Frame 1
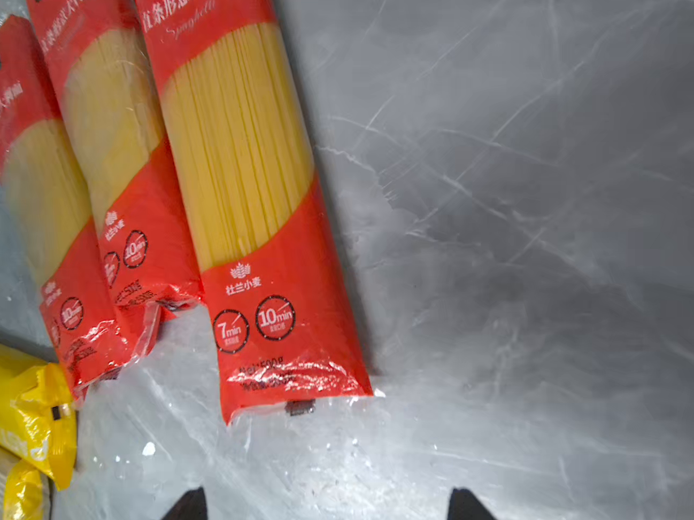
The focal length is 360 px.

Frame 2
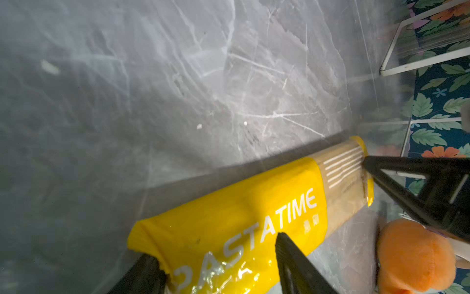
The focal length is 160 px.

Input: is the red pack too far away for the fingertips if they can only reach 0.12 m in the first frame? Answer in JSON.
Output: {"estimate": true}
